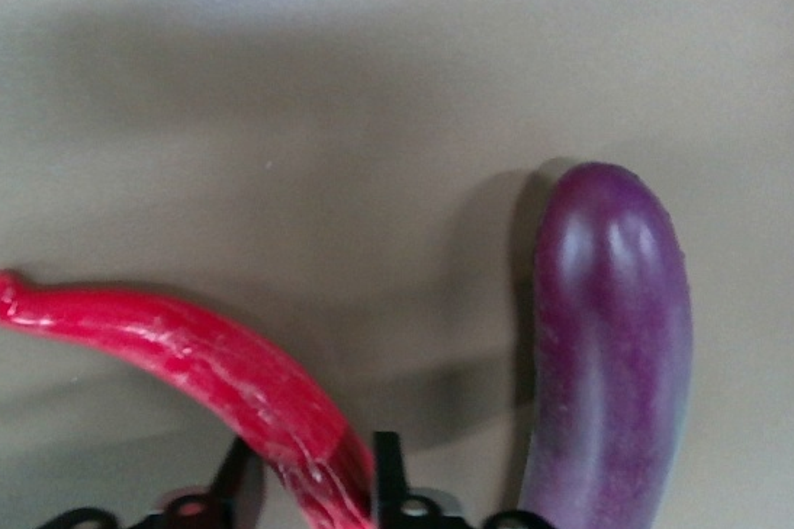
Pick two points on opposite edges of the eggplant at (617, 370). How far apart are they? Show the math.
Physical span ≈ 4.0 cm
Edge pixels: (536, 365), (690, 375)
Span in the image = √((690 − 536)² + (375 − 365)²) = 154 px
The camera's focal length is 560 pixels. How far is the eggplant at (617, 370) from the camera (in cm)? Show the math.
Depth = focal length × physical span / span in the image = 560 × 4.0 / 154 = 14.5 cm
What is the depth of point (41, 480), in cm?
15.6
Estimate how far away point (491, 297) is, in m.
0.165
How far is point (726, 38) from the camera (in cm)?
15.0
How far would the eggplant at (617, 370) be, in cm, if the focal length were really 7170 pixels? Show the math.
Depth = focal length × physical span / span in the image = 7170 × 4.0 / 154 = 186.2 cm
